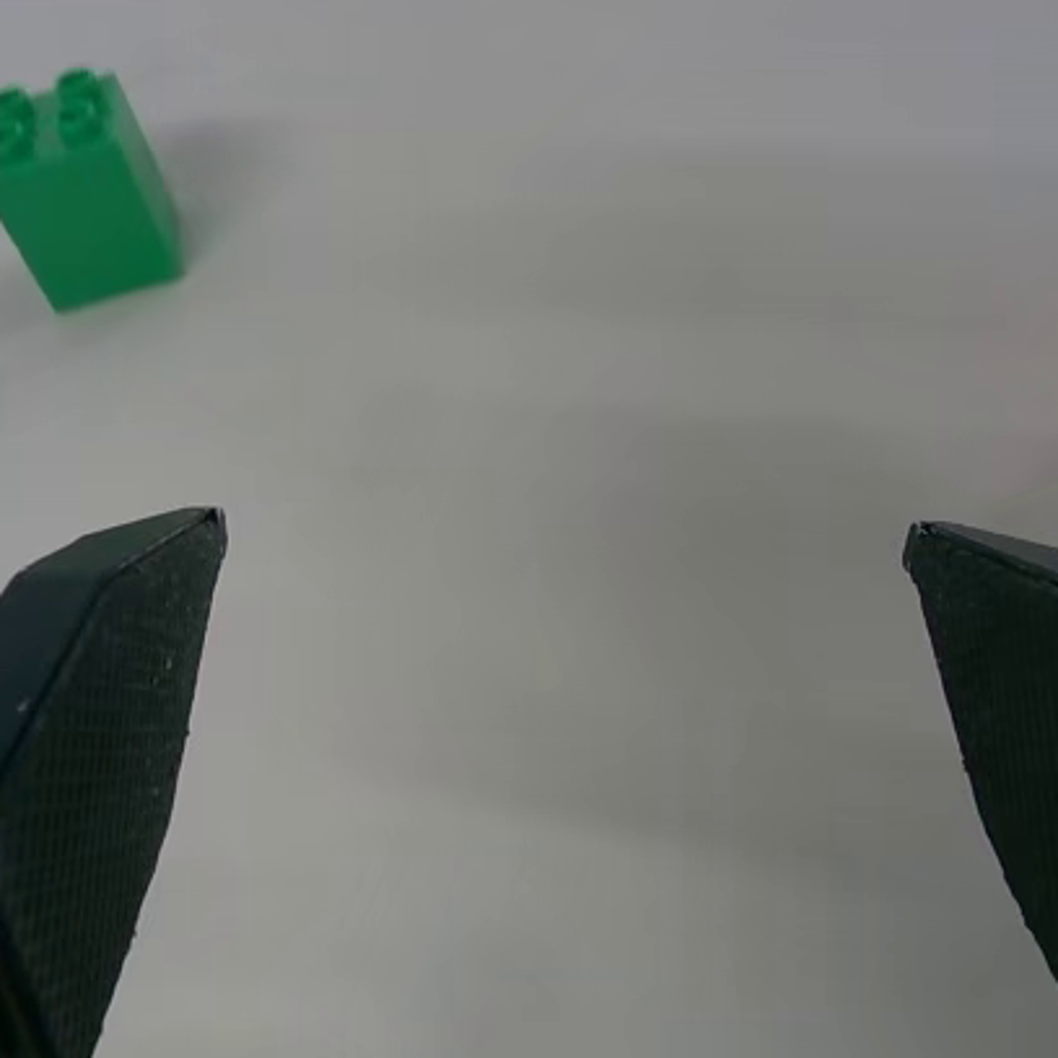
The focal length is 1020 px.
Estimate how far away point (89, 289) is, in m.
0.257
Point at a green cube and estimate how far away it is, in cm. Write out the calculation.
Location: (79, 188)
Opposite edges: (30, 92), (124, 295)
Size in pixels = sqrt((124 - 30)^2 + (295 - 92)^2) = 224 px
True size ≈ 5.4 cm
Distance from the camera = focal length * true size / size in pixels = 1020 * 5.4 / 224 = 24.6 cm
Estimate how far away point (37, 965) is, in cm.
6.3
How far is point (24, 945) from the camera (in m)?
0.061
